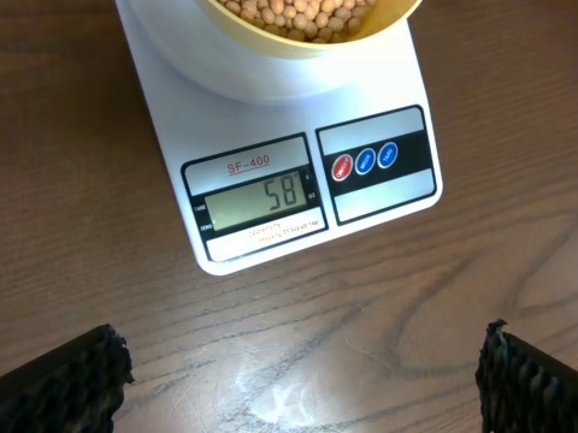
1. Depth reading at pixel 558,337 in millimeters? No need to be exact. Write numbers in words.
two hundred seventy-four millimetres
2. Depth reading at pixel 411,367 in millimeters? No need to be exact. Write numbers in words.
two hundred forty-nine millimetres
3. Depth reading at pixel 146,235 in millimeters? No need to be exact. Write numbers in words.
two hundred fifteen millimetres
4. Depth reading at pixel 338,249 in millimeters? No need to be exact. Write numbers in words.
two hundred thirty-eight millimetres
5. Depth reading at pixel 184,265 in millimeters? No need to be exact. Write numbers in words.
two hundred nineteen millimetres
6. Depth reading at pixel 456,250 in millimeters? No need to be exact. Write numbers in words.
two hundred fifty-six millimetres
7. If I'm looking through this camera, how far away is pixel 170,70 in millimeters? No need to be exact. Write numbers in words.
one hundred ninety-four millimetres
